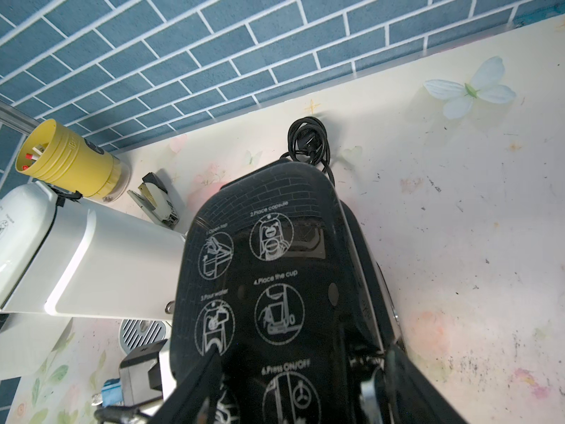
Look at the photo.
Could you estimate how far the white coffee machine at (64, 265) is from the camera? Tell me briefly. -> 24.7 centimeters or so.
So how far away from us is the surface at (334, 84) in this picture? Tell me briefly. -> Close to 46.1 centimeters.
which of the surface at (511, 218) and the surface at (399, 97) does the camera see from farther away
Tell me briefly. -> Farther: the surface at (399, 97)
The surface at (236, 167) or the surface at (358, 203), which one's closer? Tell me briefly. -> I'd say the surface at (358, 203).
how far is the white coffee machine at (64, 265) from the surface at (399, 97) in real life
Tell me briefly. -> ~49.0 centimeters
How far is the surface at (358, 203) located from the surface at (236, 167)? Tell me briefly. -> 25.4 centimeters or so.
